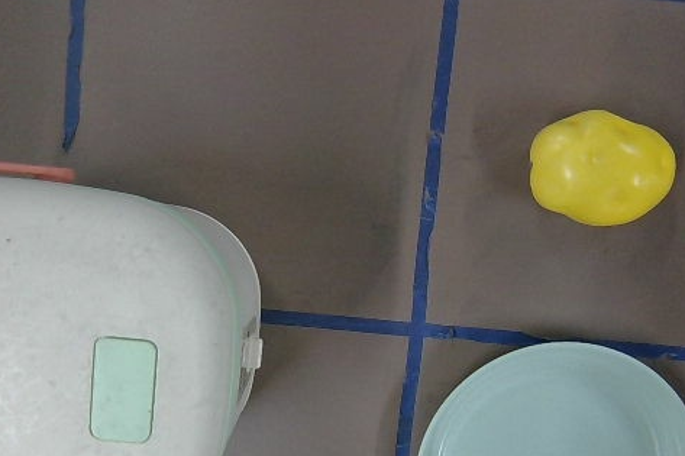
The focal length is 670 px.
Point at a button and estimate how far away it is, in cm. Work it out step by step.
Location: (122, 362)
Endpoints: (119, 440), (126, 339)
Apparent size = √((126 − 119)² + (440 − 339)²) = 101 px
True size ≈ 4.4 cm
Distance from the camera = focal length × true size ÷ apparent size = 670 × 4.4 ÷ 101 = 29.2 cm
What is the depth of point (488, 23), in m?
0.441
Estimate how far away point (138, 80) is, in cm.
44.2
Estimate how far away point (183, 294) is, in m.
0.281
